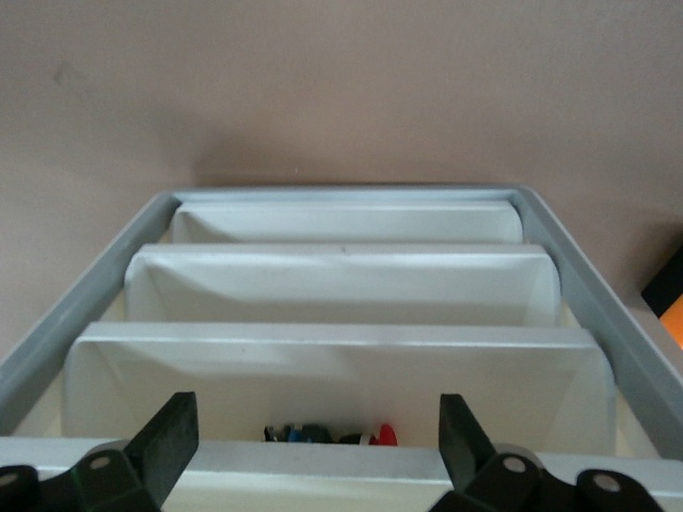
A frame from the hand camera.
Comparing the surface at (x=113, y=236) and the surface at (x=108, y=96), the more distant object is the surface at (x=113, y=236).
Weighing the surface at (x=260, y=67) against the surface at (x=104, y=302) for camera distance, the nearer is the surface at (x=104, y=302).
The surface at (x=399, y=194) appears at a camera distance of 12.1 inches.
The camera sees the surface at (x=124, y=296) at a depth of 9.8 inches.
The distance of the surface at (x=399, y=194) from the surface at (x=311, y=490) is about 8.4 inches.
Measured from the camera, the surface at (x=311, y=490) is 5.9 inches away.
